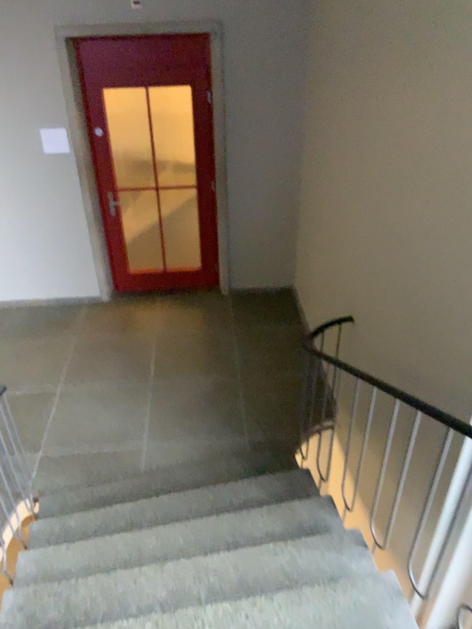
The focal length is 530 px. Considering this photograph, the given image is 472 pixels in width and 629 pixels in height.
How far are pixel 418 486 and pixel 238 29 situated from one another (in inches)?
140

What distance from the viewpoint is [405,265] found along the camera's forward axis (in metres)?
2.48

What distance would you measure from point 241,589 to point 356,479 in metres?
1.36

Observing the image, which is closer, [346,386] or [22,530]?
[22,530]

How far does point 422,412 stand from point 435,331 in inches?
16.5

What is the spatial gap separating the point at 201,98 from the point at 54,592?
3.83m

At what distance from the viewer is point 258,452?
11.7ft

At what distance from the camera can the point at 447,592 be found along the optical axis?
1.73 metres

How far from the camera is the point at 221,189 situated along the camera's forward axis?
16.0 ft

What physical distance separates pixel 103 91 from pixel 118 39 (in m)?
0.48

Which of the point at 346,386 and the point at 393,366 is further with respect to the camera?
the point at 346,386

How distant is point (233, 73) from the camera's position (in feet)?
14.2

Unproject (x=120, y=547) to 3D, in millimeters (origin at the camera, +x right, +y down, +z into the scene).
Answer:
(-560, 1176, 2584)

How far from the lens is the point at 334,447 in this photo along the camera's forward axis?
3.44 m

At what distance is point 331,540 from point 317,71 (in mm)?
3184

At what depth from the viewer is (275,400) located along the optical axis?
13.5 ft

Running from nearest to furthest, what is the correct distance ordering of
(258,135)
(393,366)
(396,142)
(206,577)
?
(206,577) < (396,142) < (393,366) < (258,135)

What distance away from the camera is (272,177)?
15.8ft

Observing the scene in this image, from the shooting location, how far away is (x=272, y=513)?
2.78m

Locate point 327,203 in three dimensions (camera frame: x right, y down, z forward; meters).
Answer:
(0.68, -0.77, 3.89)

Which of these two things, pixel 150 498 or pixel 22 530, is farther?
pixel 150 498

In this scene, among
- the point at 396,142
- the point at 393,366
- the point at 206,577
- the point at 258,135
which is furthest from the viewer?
the point at 258,135

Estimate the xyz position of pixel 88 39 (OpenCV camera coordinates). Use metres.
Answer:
(-1.15, -2.11, 4.16)
